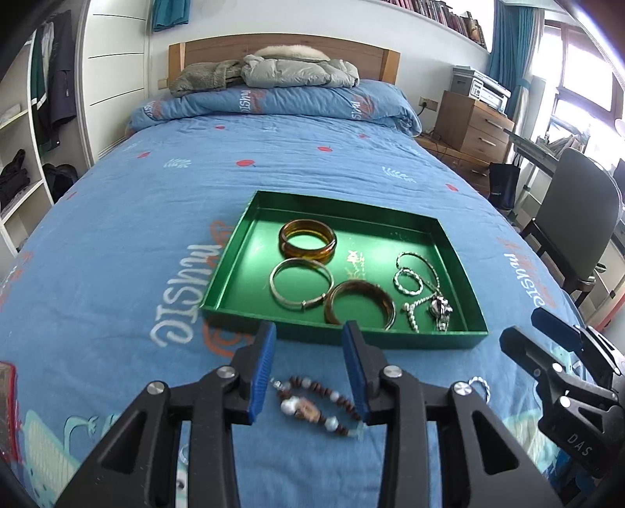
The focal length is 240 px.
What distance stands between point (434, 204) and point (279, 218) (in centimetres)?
35.4

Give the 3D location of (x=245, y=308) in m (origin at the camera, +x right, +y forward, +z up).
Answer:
(-0.066, 0.239, -0.046)

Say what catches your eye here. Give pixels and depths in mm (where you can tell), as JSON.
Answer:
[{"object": "thin metal bangle", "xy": [302, 283]}, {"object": "beaded bracelet", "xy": [313, 405]}, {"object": "chain necklace", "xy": [426, 270]}, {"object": "twisted silver bracelet", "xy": [407, 282]}, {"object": "watch", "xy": [440, 309], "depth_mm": 250}, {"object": "blue bedspread", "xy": [156, 219], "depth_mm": 333}]

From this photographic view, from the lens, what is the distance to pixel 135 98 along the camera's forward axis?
1.008 metres

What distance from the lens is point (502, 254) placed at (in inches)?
14.74

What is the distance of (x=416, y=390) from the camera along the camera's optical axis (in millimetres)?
64

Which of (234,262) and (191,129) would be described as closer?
(234,262)

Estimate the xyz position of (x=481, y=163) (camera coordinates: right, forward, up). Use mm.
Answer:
(1284, 1342, 744)

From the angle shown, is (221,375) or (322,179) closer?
(221,375)

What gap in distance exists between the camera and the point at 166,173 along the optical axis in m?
0.456

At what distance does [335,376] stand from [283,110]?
1135 mm

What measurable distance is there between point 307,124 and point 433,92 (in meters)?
1.307

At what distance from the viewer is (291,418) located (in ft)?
0.556

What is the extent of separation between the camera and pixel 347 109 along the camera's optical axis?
1004 mm

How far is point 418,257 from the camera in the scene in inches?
12.88

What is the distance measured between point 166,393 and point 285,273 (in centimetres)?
22.2

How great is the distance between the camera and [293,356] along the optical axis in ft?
0.687

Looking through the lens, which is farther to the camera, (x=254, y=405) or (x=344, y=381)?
(x=344, y=381)
